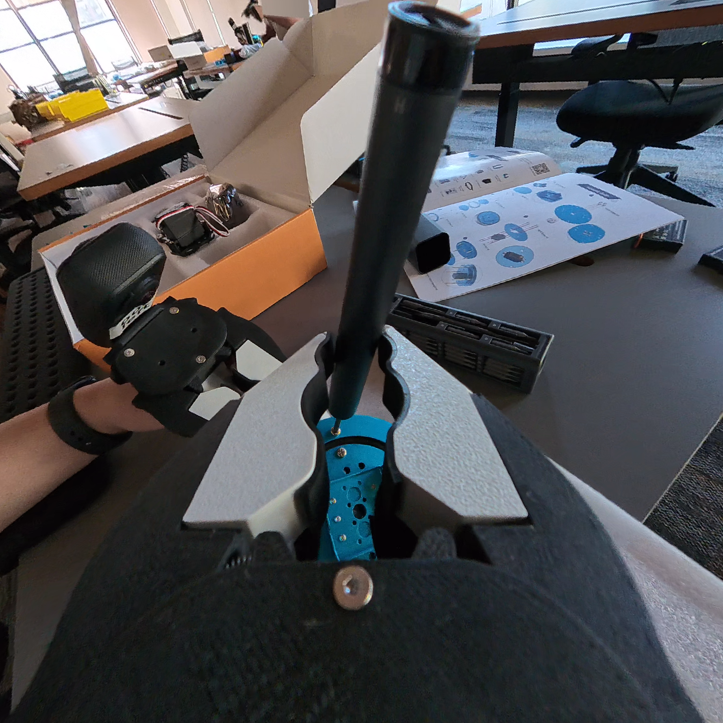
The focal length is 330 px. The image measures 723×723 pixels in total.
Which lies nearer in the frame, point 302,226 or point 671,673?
point 671,673

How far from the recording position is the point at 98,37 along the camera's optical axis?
489.2cm

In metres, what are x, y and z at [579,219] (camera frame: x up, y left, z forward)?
(0.168, -0.259, 0.390)

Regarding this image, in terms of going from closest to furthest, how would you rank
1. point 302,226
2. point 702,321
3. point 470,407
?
point 470,407, point 702,321, point 302,226

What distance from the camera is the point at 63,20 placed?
15.877ft

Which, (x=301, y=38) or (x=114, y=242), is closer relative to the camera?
(x=114, y=242)

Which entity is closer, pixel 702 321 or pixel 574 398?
pixel 574 398

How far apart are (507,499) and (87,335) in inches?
9.46

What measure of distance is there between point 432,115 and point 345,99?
15.38 inches

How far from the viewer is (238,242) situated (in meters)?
0.43

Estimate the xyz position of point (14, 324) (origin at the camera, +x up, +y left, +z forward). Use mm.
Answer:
(55, 528, 493)

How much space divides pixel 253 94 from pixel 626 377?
0.71 m

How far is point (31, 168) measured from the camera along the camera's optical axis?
1229 mm

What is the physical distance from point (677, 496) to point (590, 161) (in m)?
1.90

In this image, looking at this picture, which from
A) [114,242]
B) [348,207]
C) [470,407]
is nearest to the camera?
[470,407]

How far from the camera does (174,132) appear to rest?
1136 mm

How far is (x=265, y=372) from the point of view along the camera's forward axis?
0.765 ft

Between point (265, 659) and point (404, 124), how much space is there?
0.09 metres

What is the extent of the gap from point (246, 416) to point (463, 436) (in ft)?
0.19

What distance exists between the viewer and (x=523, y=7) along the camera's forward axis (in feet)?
4.06

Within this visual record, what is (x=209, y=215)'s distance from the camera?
16.07 inches

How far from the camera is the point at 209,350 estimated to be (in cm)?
22.5

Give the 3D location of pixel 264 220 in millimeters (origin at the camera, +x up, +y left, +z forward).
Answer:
(192, 133, 446)
